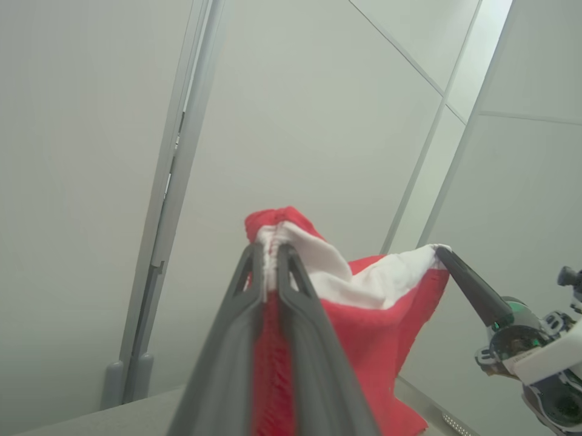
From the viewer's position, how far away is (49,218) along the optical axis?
48.8cm

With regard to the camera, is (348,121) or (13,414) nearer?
(13,414)

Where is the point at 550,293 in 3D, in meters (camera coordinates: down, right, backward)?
(0.231, 0.787, -0.903)

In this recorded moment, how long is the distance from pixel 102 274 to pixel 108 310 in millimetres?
92

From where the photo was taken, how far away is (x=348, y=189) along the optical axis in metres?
1.00

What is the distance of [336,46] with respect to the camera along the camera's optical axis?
81.2 cm

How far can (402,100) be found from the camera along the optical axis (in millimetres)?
1029

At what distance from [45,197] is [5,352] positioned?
30.1 cm

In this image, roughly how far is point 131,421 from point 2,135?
0.48 metres

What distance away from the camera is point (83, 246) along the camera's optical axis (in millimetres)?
540

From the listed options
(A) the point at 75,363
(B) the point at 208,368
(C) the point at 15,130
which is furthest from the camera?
(A) the point at 75,363

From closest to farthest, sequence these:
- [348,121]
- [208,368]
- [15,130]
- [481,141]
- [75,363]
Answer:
[208,368], [15,130], [75,363], [348,121], [481,141]

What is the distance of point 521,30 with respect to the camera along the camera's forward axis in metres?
0.99

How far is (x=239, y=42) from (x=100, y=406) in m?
0.89

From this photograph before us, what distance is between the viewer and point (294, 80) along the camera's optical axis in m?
0.78

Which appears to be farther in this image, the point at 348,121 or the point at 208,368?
the point at 348,121

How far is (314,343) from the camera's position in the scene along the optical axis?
0.07m

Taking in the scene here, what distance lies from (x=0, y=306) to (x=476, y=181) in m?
1.32

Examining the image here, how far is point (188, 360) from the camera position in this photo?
0.81 m

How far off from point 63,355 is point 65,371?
0.04m

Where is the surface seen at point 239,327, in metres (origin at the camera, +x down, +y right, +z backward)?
(0.026, -0.012, -0.068)

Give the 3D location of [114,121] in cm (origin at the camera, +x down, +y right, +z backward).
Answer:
(-17.6, -31.8, -52.1)

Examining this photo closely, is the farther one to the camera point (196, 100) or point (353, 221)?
point (353, 221)
